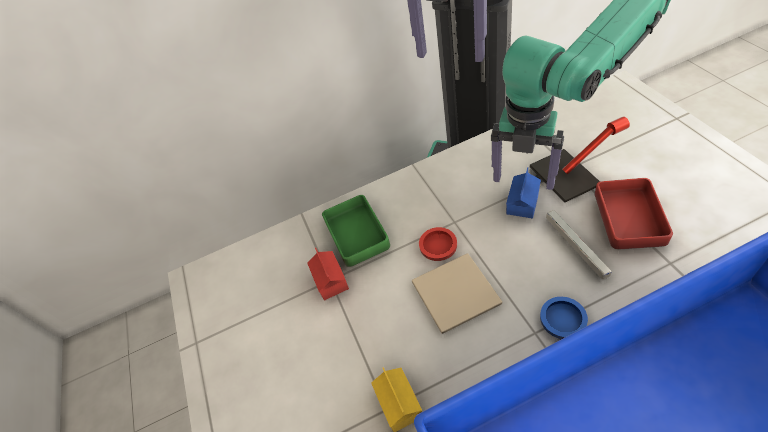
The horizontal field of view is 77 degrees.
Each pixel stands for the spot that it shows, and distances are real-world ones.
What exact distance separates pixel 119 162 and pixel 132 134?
0.11 m

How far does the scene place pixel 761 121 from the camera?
1.95 m

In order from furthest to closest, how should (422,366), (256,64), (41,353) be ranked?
(41,353), (256,64), (422,366)

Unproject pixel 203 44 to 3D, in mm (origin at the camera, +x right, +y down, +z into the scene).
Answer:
(-498, -473, 1330)

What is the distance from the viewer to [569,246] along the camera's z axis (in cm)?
81.7

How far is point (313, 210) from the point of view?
0.97 m

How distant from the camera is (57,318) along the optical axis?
1.78m

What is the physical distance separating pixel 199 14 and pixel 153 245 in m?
0.86

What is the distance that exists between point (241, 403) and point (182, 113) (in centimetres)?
99.4

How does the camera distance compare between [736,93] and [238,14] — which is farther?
[736,93]

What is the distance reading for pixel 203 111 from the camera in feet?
4.80

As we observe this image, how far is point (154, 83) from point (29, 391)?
1098 millimetres

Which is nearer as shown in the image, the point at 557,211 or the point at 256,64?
the point at 557,211

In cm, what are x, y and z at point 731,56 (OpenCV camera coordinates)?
(160.1, -73.5, 222.1)

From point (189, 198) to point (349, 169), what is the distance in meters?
0.59

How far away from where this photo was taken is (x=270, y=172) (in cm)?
172.2

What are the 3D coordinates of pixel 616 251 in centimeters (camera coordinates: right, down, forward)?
(38.4, 5.9, 79.6)

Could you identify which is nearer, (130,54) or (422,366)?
(422,366)

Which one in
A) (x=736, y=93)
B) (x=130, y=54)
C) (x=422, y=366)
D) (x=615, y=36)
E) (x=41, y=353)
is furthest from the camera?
(x=736, y=93)

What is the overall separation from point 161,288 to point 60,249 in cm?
39.9

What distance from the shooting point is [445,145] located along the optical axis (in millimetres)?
1826

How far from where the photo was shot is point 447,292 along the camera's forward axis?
0.79 m

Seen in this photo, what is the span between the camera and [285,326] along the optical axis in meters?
0.81
